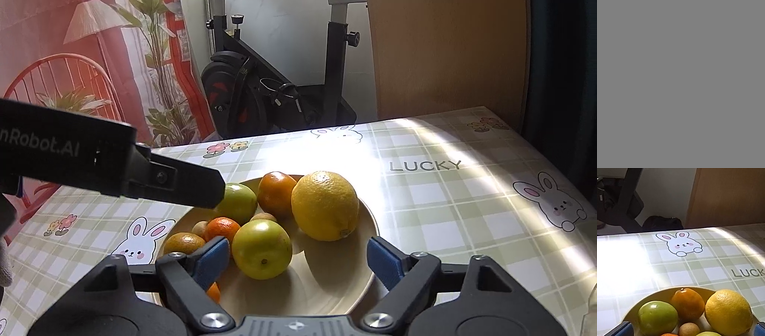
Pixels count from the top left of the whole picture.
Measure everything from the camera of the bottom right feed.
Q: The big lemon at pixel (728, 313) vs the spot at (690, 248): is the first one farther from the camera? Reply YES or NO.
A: NO.
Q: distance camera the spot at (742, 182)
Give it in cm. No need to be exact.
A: Depth: 54 cm.
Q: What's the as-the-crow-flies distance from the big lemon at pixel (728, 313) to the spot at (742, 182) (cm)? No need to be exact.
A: It comes to 40 cm.
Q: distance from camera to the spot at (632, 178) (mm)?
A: About 901 mm from the camera.
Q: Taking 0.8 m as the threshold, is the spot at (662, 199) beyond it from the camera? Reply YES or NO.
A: YES.
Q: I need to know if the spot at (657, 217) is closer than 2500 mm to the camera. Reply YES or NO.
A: YES.
